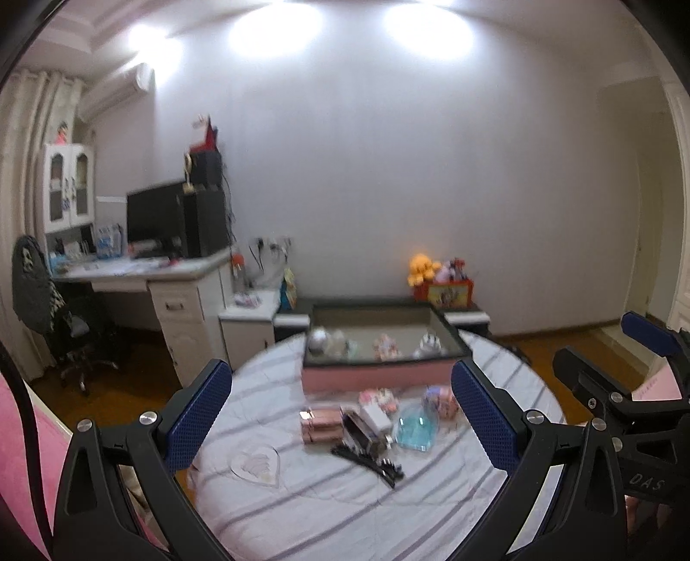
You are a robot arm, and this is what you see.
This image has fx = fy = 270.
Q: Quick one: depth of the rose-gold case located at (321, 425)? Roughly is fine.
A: 28 cm.
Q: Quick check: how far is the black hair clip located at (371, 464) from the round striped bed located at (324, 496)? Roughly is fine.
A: 7 cm.
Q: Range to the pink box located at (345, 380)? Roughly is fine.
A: 37 cm.
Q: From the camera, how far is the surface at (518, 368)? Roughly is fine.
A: 39 cm.
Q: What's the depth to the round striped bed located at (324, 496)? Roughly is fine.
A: 21 cm.
